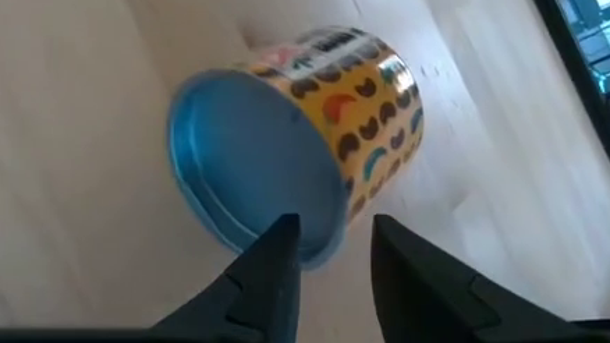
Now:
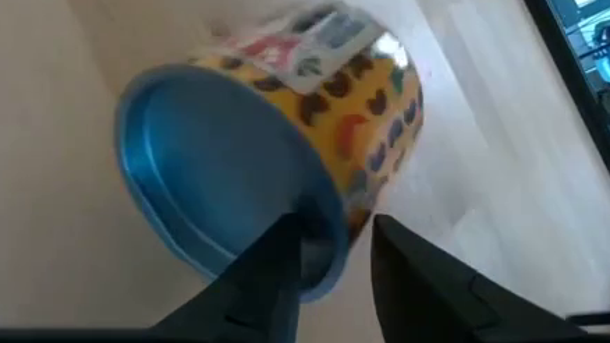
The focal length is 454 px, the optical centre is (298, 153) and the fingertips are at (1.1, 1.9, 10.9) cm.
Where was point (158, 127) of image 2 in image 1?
[201, 124]
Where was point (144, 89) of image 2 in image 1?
[192, 90]
